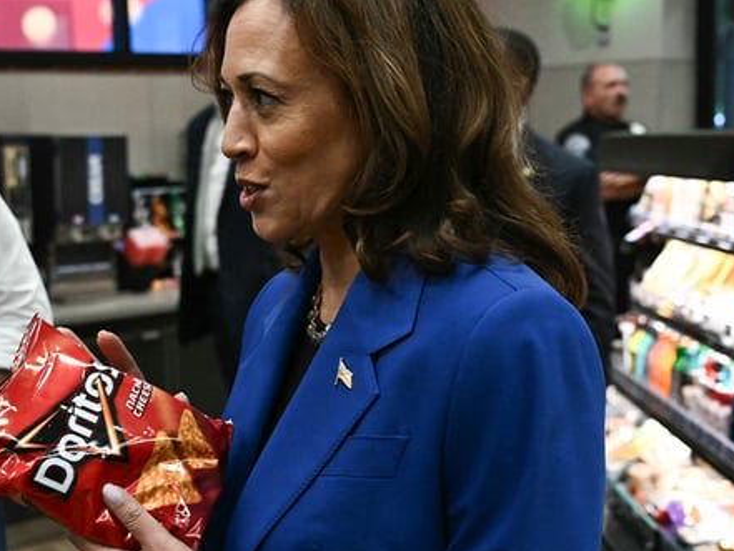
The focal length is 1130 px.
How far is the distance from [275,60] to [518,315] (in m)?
0.35

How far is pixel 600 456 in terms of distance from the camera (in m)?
1.10

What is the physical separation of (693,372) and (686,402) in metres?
0.09

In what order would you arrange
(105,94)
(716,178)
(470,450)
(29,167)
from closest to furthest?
1. (470,450)
2. (716,178)
3. (29,167)
4. (105,94)

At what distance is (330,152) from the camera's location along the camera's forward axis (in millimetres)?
1147

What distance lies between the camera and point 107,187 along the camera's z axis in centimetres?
520

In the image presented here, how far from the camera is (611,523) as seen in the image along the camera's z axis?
3591 mm

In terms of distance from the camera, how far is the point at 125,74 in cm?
602

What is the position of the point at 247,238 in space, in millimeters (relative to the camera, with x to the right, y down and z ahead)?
(-389, -119, 3650)

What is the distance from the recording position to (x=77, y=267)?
514cm

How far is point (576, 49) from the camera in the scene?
7.78 metres

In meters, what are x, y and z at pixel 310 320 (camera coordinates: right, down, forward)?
(-0.07, 0.05, 1.35)

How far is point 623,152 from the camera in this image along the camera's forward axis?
3806mm

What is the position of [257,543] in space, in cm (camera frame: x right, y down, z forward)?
(-11, 27, 114)

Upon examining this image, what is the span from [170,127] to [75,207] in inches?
48.7

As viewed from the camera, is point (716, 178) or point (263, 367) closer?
point (263, 367)

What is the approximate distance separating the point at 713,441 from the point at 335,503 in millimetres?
2254

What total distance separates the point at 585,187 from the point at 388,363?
2.40 metres

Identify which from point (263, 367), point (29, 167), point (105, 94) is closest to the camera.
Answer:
point (263, 367)

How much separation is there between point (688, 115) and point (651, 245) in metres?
3.98

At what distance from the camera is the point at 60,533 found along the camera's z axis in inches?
196
